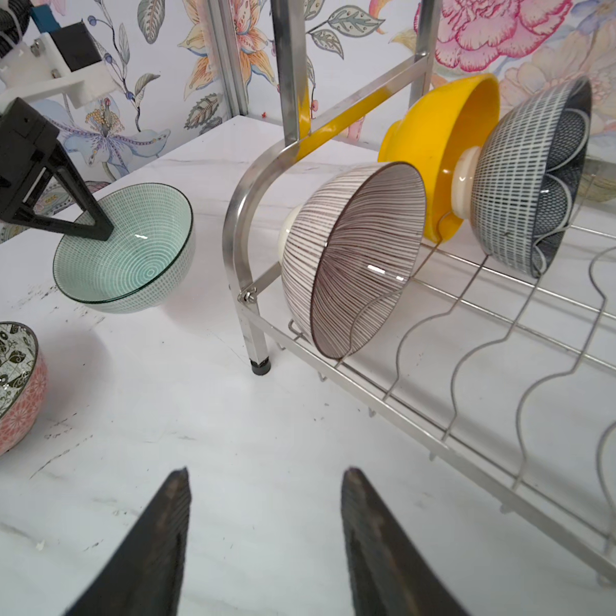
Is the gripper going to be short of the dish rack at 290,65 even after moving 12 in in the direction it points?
no
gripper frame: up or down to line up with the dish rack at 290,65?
up
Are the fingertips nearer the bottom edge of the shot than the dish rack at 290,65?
yes
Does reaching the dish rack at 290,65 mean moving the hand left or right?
right
